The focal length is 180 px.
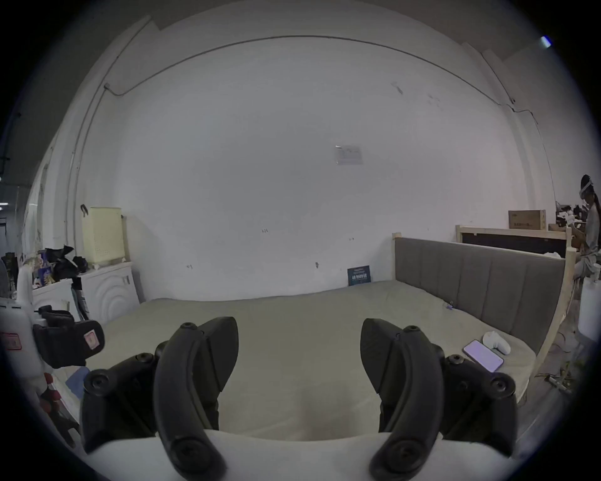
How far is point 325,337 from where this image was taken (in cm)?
65.9

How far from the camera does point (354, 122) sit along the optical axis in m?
1.22

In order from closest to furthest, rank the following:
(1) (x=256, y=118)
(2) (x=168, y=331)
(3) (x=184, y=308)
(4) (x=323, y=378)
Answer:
(4) (x=323, y=378) → (2) (x=168, y=331) → (3) (x=184, y=308) → (1) (x=256, y=118)

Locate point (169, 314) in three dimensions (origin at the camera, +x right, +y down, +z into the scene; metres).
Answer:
(-0.857, 0.480, 0.893)

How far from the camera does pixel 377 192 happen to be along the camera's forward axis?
4.119 feet

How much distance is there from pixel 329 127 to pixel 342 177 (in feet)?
1.43

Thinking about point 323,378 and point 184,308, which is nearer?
point 323,378

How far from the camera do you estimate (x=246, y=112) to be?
1165 mm

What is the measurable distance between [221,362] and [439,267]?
0.98 meters

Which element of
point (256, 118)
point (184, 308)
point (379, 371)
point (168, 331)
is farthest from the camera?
point (256, 118)

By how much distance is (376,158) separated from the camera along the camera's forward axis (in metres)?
1.24

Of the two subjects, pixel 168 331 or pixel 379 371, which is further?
pixel 168 331

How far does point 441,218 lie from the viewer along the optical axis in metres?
1.30

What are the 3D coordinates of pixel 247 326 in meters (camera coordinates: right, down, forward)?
(-0.265, 0.429, 0.802)

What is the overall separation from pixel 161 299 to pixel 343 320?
140.8cm

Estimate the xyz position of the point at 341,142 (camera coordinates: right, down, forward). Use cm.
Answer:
(31.6, -76.7, 122.4)

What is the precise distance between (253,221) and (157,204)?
88.9 centimetres

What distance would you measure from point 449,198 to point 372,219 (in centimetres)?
91.3

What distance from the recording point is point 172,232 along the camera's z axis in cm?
118.5

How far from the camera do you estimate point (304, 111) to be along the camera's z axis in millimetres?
1194

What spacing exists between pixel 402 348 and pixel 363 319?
0.79 metres

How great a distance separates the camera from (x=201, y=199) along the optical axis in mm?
1187

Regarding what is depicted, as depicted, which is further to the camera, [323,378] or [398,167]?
[398,167]
